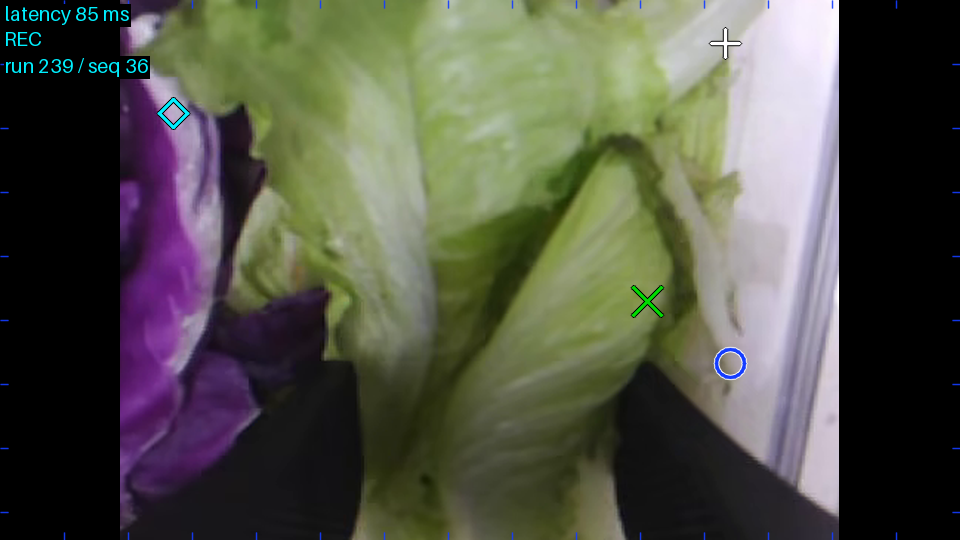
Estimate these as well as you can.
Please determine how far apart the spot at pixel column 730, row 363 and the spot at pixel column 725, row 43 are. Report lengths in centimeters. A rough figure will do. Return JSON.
{"value_cm": 5}

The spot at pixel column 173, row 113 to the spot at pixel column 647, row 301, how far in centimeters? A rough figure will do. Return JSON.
{"value_cm": 8}

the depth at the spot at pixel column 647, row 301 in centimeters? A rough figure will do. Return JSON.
{"value_cm": 10}

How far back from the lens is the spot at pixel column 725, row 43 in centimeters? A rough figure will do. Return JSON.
{"value_cm": 11}

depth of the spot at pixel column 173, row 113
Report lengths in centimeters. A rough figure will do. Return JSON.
{"value_cm": 12}

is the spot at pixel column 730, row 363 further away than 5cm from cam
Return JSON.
{"value": true}

